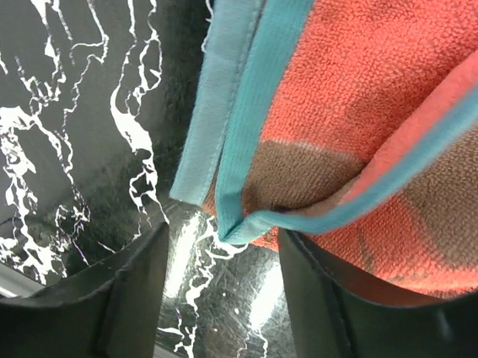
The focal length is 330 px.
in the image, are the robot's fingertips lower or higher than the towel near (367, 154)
Lower.
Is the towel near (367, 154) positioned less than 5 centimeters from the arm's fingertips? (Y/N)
N.
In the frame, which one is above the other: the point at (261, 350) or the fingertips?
The fingertips.
